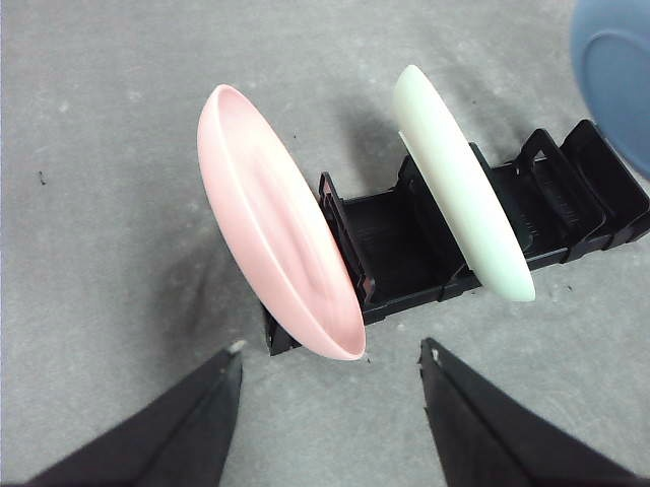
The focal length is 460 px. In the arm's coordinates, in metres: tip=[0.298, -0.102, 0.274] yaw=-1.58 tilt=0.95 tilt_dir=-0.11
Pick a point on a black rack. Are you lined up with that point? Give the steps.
Black rack: at (570, 197)
Going straight down, the gripper lands at: (290, 478)
Offset right in the picture: about 0.248 m
Offset up in the picture: about 0.230 m
Picture right, in the arm's axes = (cos(yaw), sin(yaw)) = (cos(-1.58), sin(-1.58)) = (-0.009, -1.000)
Picture up, in the arm's axes = (-sin(yaw), cos(yaw)) = (1.000, -0.009)
Move = offset right * picture right + offset up * picture up = 0.248 * (-0.009, -1.000) + 0.230 * (1.000, -0.009) = (0.228, -0.250) m
New position = tip + move = (0.298, -0.102) + (0.228, -0.250) = (0.526, -0.352) m
Distance to move = sqrt(0.228^2 + (-0.250)^2) = 0.338 m
Lined up (within 0.02 m)? 0.338 >= 0.02, so no
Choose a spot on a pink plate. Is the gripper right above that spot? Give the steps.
Pink plate: at (303, 306)
Going straight down, the gripper lands at: (290, 478)
Offset right in the picture: about -0.004 m
Offset up in the picture: about 0.058 m
Picture right, in the arm's axes = (cos(yaw), sin(yaw)) = (cos(-1.58), sin(-1.58)) = (-0.009, -1.000)
Picture up, in the arm's axes = (-sin(yaw), cos(yaw)) = (1.000, -0.009)
Move = offset right * picture right + offset up * picture up = -0.004 * (-0.009, -1.000) + 0.058 * (1.000, -0.009) = (0.058, 0.003) m
New position = tip + move = (0.298, -0.102) + (0.058, 0.003) = (0.356, -0.099) m
Distance to move = sqrt(0.058^2 + 0.003^2) = 0.058 m
Lined up (within 0.02 m)? 0.058 >= 0.02, so no
